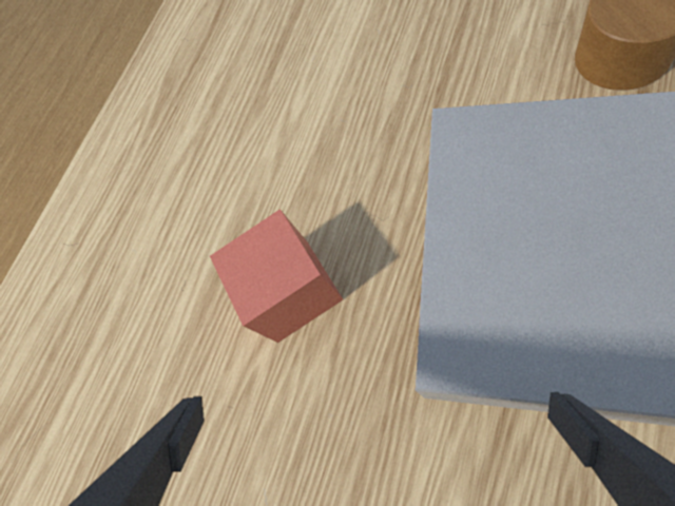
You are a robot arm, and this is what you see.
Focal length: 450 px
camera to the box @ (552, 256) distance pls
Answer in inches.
6.0in
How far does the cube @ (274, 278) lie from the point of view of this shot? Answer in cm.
18.0cm
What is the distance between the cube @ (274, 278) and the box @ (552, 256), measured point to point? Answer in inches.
4.0in
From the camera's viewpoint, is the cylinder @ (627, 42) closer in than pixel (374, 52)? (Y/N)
Y
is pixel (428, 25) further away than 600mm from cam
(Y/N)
N
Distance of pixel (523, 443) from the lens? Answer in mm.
168mm
